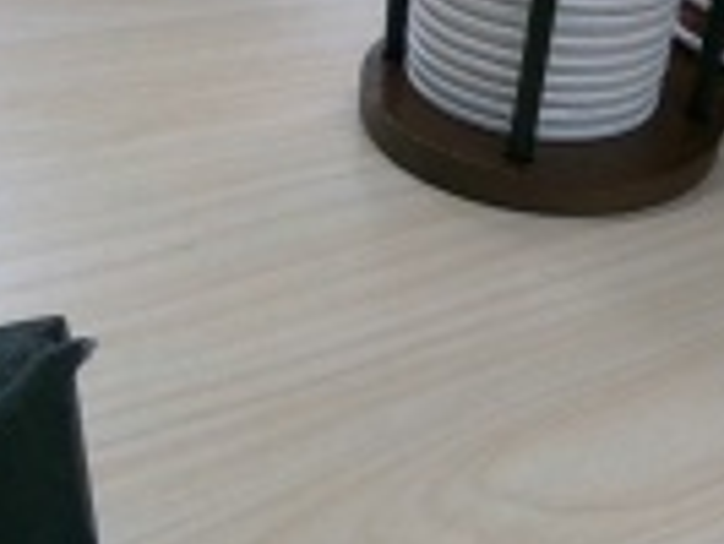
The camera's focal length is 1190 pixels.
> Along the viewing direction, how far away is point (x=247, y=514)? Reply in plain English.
I'd say 21.9 cm.
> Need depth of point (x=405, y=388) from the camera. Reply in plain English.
24.9 cm from the camera.
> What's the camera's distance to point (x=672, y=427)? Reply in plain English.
Its depth is about 24.3 cm.
